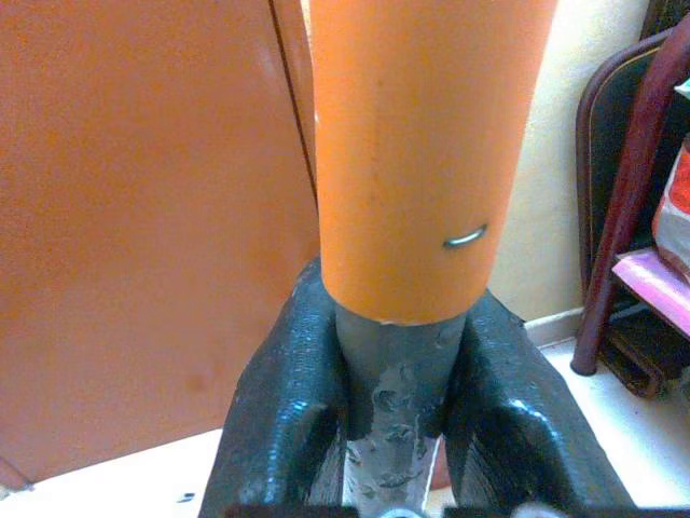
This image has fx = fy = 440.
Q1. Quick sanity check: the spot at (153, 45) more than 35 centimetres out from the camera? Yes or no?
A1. Yes

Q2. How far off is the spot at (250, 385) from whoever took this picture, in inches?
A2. 2.5 inches

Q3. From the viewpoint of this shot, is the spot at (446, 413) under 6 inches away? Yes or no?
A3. Yes

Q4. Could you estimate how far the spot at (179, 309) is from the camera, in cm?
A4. 79.2 centimetres

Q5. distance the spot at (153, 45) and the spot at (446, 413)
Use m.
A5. 0.621 metres

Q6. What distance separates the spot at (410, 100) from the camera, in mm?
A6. 51 millimetres

